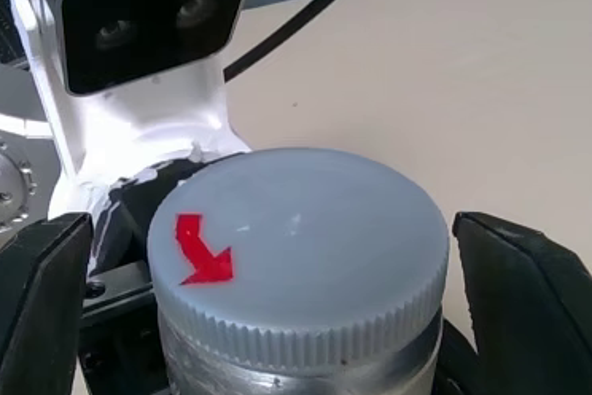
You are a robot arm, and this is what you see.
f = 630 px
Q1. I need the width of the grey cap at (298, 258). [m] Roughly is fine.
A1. I'd estimate 0.05 metres.

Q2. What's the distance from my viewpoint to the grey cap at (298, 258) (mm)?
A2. 102 millimetres from the camera.

